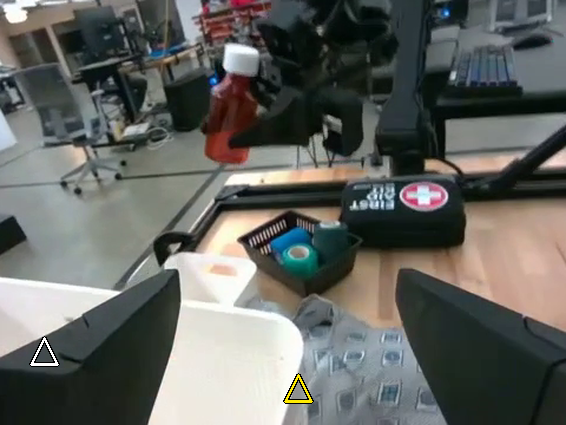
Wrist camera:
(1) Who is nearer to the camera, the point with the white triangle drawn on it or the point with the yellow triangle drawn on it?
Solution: The point with the white triangle drawn on it is nearer the lens.
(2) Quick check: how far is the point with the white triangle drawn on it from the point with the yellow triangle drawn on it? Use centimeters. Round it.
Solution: 13 cm
